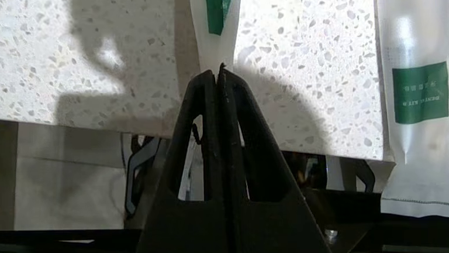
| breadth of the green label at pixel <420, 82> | 1 in. |
